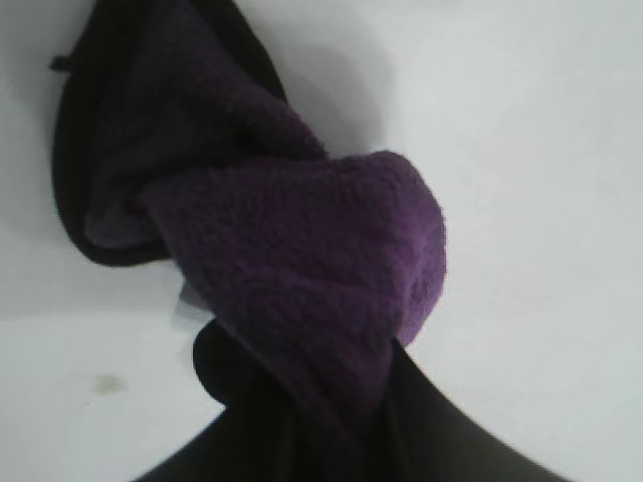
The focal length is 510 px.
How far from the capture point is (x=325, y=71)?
14.0 centimetres

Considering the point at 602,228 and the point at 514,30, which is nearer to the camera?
the point at 514,30

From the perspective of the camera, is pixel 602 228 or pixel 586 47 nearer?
pixel 586 47

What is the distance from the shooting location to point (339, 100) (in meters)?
0.145

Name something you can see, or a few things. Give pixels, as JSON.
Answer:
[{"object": "black rag", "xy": [291, 271]}]

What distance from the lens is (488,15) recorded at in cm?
14.4

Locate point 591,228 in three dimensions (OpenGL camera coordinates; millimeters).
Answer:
(101, 1, -196)

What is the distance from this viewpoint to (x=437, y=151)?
16.3 centimetres

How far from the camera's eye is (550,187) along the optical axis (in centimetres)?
18.1

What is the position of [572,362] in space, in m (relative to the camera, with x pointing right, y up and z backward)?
(0.116, -0.062, -0.242)

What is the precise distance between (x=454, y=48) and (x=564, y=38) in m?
0.035

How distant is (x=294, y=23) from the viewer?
13.3 cm

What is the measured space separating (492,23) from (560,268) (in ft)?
0.344

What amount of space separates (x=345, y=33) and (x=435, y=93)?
34mm

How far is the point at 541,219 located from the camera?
0.188 m

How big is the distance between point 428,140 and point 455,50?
27 millimetres

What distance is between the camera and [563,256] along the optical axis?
0.201 m
